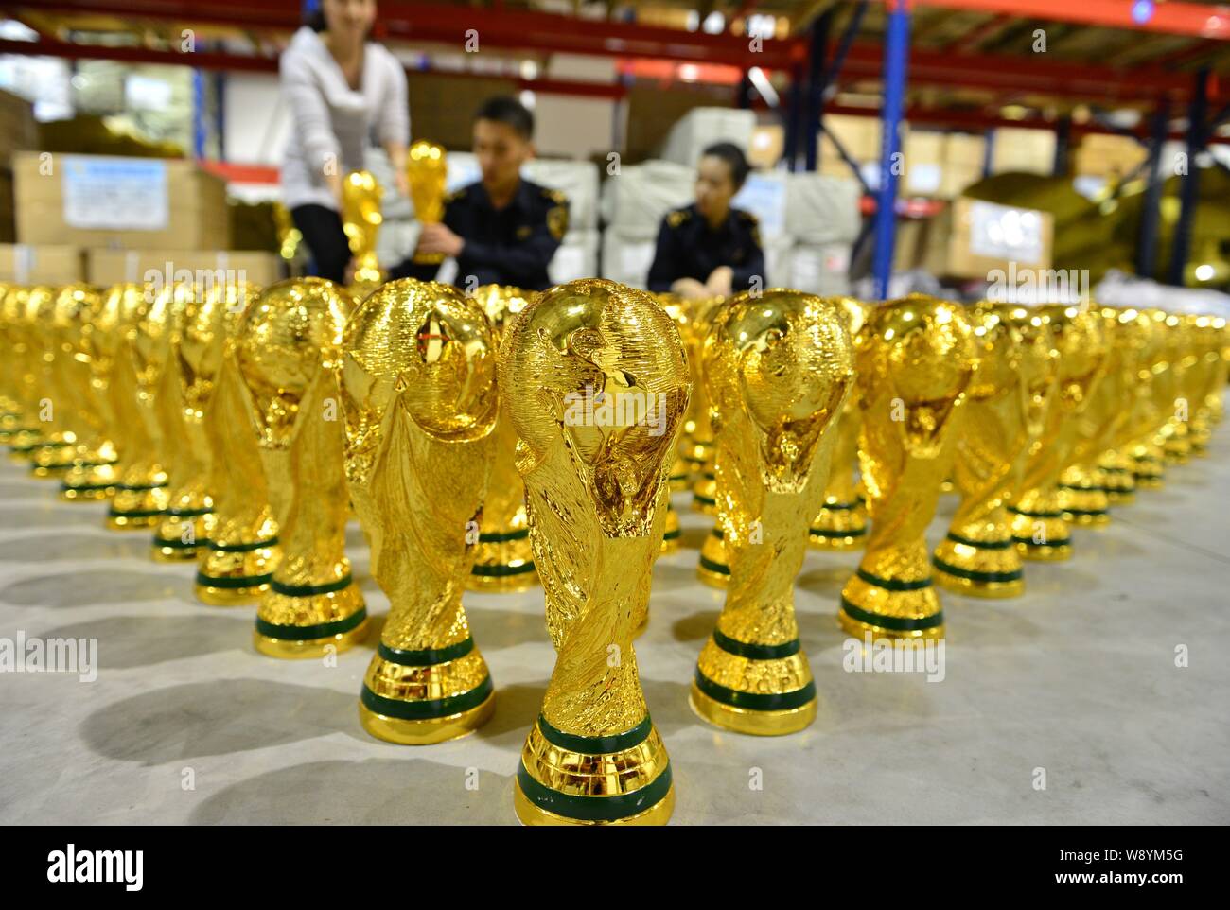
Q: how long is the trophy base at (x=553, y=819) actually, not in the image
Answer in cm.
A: Roughly 11.5 centimeters.
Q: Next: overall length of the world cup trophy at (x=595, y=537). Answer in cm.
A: Roughly 39.6 centimeters.
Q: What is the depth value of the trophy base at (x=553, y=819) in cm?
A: Roughly 72.0 centimeters.
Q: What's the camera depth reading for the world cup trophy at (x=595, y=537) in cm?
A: Roughly 70.9 centimeters.
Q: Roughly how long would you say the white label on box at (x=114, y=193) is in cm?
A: Roughly 23.5 centimeters.
